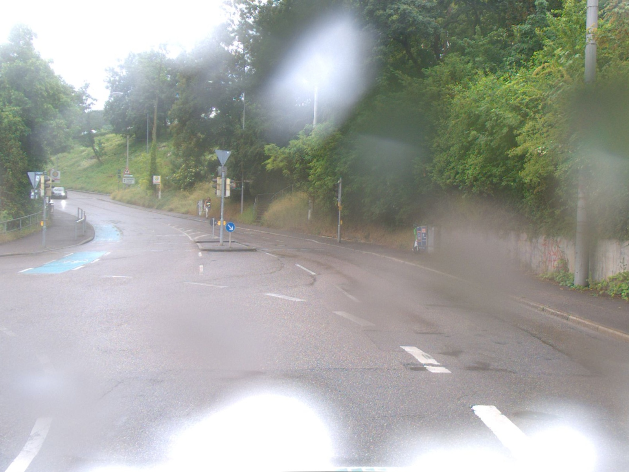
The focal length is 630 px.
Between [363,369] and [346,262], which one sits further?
[346,262]

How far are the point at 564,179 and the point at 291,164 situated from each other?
87.4 feet

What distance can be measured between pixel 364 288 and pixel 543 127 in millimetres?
7074

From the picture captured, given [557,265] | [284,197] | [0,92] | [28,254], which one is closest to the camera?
[557,265]

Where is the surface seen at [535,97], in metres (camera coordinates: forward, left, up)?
(17.10, -6.01, 3.58)

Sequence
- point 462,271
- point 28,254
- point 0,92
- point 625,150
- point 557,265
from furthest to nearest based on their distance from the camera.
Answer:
point 0,92 → point 28,254 → point 462,271 → point 557,265 → point 625,150

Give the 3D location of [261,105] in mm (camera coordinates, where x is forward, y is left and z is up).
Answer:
(58896, 4900, 11504)

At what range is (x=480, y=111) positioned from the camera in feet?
62.5

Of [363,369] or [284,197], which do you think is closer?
[363,369]

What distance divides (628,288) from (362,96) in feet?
68.1

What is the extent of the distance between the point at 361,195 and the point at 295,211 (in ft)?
32.1

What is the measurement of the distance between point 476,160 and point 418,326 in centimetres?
1049

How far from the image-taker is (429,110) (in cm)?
2567

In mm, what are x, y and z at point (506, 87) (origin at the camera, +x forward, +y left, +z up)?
(18273, -5587, 4124)

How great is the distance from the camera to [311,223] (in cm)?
4159

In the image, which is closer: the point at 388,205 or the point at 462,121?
the point at 462,121

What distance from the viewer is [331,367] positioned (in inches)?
282

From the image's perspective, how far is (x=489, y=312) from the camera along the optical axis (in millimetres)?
11857

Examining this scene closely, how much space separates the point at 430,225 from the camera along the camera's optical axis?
88.0 feet

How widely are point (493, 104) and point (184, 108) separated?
3850 cm

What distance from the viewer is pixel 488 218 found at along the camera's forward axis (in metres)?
21.9

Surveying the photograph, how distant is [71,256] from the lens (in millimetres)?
25314

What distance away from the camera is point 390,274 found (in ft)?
61.7
